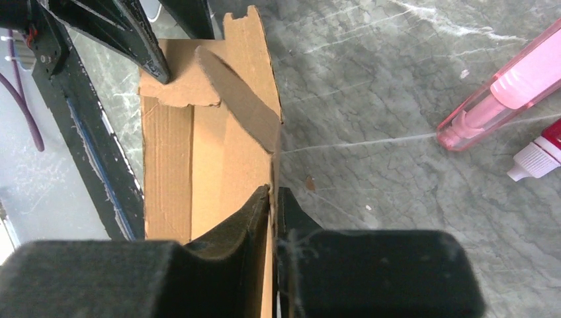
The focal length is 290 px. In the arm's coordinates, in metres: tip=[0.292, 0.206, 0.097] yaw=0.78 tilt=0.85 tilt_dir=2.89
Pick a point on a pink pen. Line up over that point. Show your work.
Pink pen: pixel (526, 79)
Spot straight below the gripper: (335, 166)
Offset right in the image ≈ 0.109 m
Offset up in the image ≈ 0.059 m
Image right, in the arm's axes = (cos(yaw), sin(yaw)) = (cos(0.78), sin(0.78)) = (0.711, 0.703)
Image up, in the arm's axes = (-sin(yaw), cos(yaw)) = (-0.703, 0.711)
Move = offset right * image right + offset up * image up = 0.109 * (0.711, 0.703) + 0.059 * (-0.703, 0.711) = (0.036, 0.119) m
Target = tip + move = (0.292, 0.206) + (0.036, 0.119) = (0.328, 0.325) m
Length of the move = sqrt(0.036^2 + 0.119^2) = 0.124 m
Lined up before the move (within 0.02 m)? 0.124 >= 0.02, so no
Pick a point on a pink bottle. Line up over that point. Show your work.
Pink bottle: pixel (538, 158)
Spot straight below the gripper: (335, 166)
Offset right in the image ≈ 0.118 m
Offset up in the image ≈ 0.018 m
Image right, in the arm's axes = (cos(yaw), sin(yaw)) = (cos(0.78), sin(0.78)) = (0.711, 0.703)
Image up, in the arm's axes = (-sin(yaw), cos(yaw)) = (-0.703, 0.711)
Move = offset right * image right + offset up * image up = 0.118 * (0.711, 0.703) + 0.018 * (-0.703, 0.711) = (0.071, 0.096) m
Target = tip + move = (0.292, 0.206) + (0.071, 0.096) = (0.363, 0.302) m
Length of the move = sqrt(0.071^2 + 0.096^2) = 0.119 m
Lined up before the move (within 0.02 m)? 0.119 >= 0.02, so no
